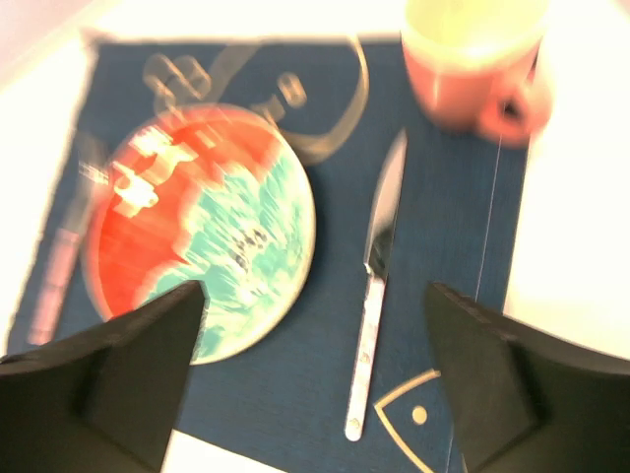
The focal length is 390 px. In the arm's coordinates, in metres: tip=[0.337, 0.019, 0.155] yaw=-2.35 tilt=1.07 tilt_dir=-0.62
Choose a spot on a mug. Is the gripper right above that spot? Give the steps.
Mug: pixel (467, 71)
Spot straight below the gripper: (373, 300)
Offset right in the image ≈ 0.070 m
Offset up in the image ≈ 0.123 m
Image right, in the arm's axes = (cos(yaw), sin(yaw)) = (cos(-2.35), sin(-2.35)) = (-0.703, -0.711)
Image up, in the arm's axes = (-sin(yaw), cos(yaw)) = (0.711, -0.703)
Move = offset right * image right + offset up * image up = 0.070 * (-0.703, -0.711) + 0.123 * (0.711, -0.703) = (0.038, -0.136) m
New position = tip + move = (0.337, 0.019) + (0.038, -0.136) = (0.375, -0.117) m
Length of the move = sqrt(0.038^2 + (-0.136)^2) = 0.141 m
Lined up (within 0.02 m)? 0.141 >= 0.02, so no
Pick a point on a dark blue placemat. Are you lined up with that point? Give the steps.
Dark blue placemat: pixel (270, 404)
Spot straight below the gripper: (373, 300)
Offset right in the image ≈ -0.085 m
Offset up in the image ≈ -0.081 m
Image right, in the arm's axes = (cos(yaw), sin(yaw)) = (cos(-2.35), sin(-2.35)) = (-0.703, -0.711)
Image up, in the arm's axes = (-sin(yaw), cos(yaw)) = (0.711, -0.703)
Move = offset right * image right + offset up * image up = -0.085 * (-0.703, -0.711) + (-0.081) * (0.711, -0.703) = (0.002, 0.117) m
New position = tip + move = (0.337, 0.019) + (0.002, 0.117) = (0.339, 0.136) m
Length of the move = sqrt(0.002^2 + 0.117^2) = 0.117 m
Lined up (within 0.02 m)? 0.117 >= 0.02, so no
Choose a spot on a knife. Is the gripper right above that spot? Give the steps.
Knife: pixel (381, 227)
Spot straight below the gripper: (373, 300)
Offset right in the image ≈ 0.008 m
Offset up in the image ≈ 0.057 m
Image right, in the arm's axes = (cos(yaw), sin(yaw)) = (cos(-2.35), sin(-2.35)) = (-0.703, -0.711)
Image up, in the arm's axes = (-sin(yaw), cos(yaw)) = (0.711, -0.703)
Move = offset right * image right + offset up * image up = 0.008 * (-0.703, -0.711) + 0.057 * (0.711, -0.703) = (0.035, -0.046) m
New position = tip + move = (0.337, 0.019) + (0.035, -0.046) = (0.372, -0.027) m
Length of the move = sqrt(0.035^2 + (-0.046)^2) = 0.058 m
Lined up (within 0.02 m)? 0.058 >= 0.02, so no
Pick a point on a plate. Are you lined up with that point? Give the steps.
Plate: pixel (209, 201)
Spot straight below the gripper: (373, 300)
Offset right in the image ≈ -0.145 m
Offset up in the image ≈ 0.090 m
Image right, in the arm's axes = (cos(yaw), sin(yaw)) = (cos(-2.35), sin(-2.35)) = (-0.703, -0.711)
Image up, in the arm's axes = (-sin(yaw), cos(yaw)) = (0.711, -0.703)
Move = offset right * image right + offset up * image up = -0.145 * (-0.703, -0.711) + 0.090 * (0.711, -0.703) = (0.166, 0.040) m
New position = tip + move = (0.337, 0.019) + (0.166, 0.040) = (0.503, 0.059) m
Length of the move = sqrt(0.166^2 + 0.040^2) = 0.171 m
Lined up (within 0.02 m)? 0.171 >= 0.02, so no
